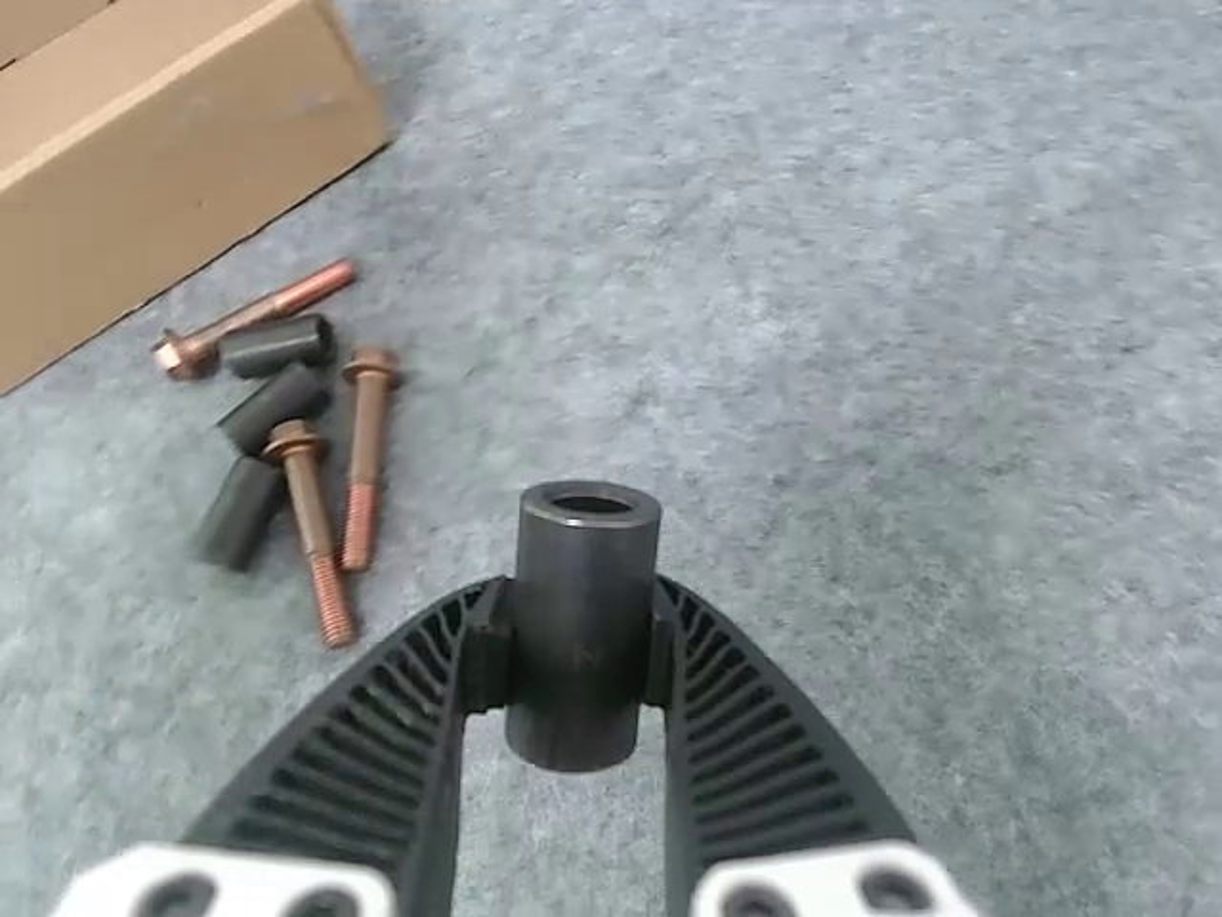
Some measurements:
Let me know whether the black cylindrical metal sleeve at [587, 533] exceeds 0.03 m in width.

nope

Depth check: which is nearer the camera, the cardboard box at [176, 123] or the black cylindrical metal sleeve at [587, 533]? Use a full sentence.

Of the cardboard box at [176, 123] and the black cylindrical metal sleeve at [587, 533], the lower depth value goes to the black cylindrical metal sleeve.

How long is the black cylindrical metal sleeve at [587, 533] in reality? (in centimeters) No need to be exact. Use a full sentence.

From one end to the other, the black cylindrical metal sleeve at [587, 533] is roughly 4 cm.

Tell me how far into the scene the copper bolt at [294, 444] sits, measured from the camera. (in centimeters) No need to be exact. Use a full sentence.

The range from the camera to the copper bolt at [294, 444] is 28 cm.

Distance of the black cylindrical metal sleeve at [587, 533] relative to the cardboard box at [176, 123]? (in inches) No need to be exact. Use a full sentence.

The segment joining the cardboard box at [176, 123] and the black cylindrical metal sleeve at [587, 533] has a length of 10 in.

